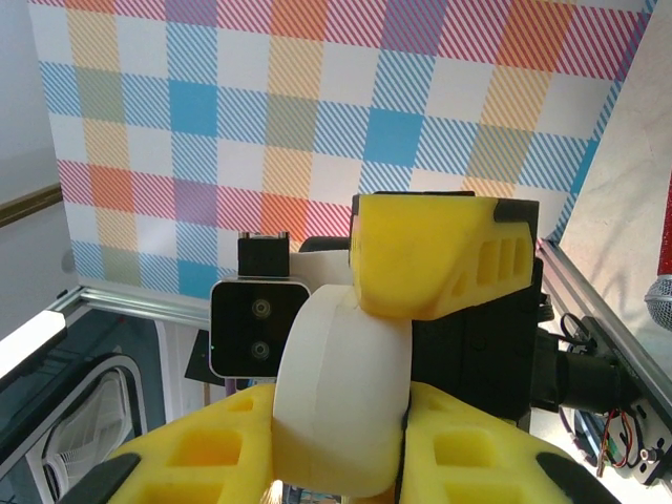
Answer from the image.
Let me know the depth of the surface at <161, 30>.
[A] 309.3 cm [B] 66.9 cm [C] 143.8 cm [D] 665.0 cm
[B]
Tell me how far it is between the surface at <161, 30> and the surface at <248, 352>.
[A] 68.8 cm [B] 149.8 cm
[A]
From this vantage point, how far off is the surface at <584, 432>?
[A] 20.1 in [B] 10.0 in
[A]
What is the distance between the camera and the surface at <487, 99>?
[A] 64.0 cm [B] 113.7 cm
[A]
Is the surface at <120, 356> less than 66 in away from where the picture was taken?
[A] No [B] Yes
[A]
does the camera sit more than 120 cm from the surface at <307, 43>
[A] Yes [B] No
[B]
